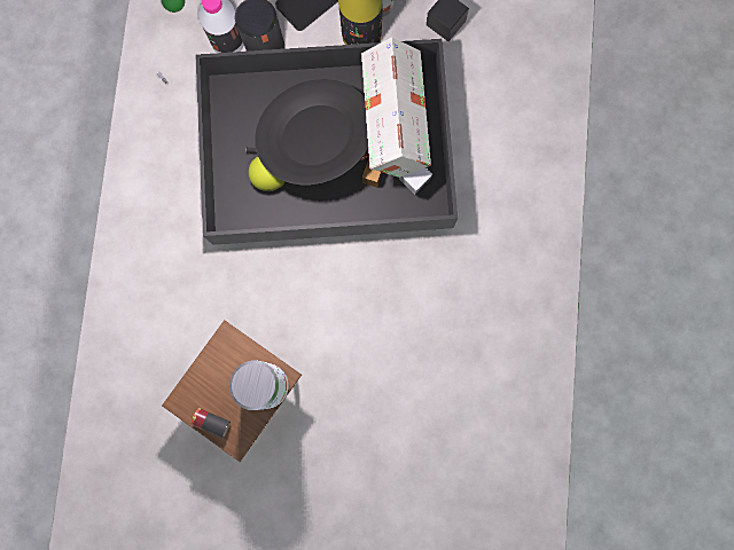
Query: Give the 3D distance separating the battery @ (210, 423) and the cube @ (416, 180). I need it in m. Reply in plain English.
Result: The battery @ (210, 423) and the cube @ (416, 180) are 0.49 meters apart.
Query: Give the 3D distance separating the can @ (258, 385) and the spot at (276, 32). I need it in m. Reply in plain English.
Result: The can @ (258, 385) and the spot at (276, 32) are 0.58 meters apart.
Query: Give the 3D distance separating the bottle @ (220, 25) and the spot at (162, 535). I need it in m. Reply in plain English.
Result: The bottle @ (220, 25) and the spot at (162, 535) are 0.81 meters apart.
